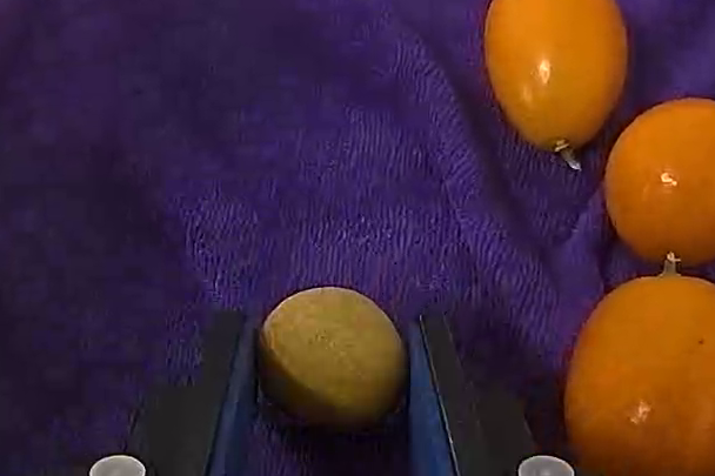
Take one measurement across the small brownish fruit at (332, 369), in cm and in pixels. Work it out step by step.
True span ≈ 2.3 cm
Opposite edges: (332, 287), (332, 428)
Span in pixels = 428 − 287 = 141 px
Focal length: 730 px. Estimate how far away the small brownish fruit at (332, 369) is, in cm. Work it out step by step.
Distance from the camera = focal length × true span ÷ span in pixels = 730 × 2.3 ÷ 141 = 11.9 cm
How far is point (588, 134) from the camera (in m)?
0.141
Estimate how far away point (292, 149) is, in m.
0.159
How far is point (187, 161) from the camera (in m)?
0.161
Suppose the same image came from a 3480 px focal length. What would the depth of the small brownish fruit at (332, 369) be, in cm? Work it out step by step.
Distance from the camera = focal length × true span ÷ span in pixels = 3480 × 2.3 ÷ 141 = 56.8 cm
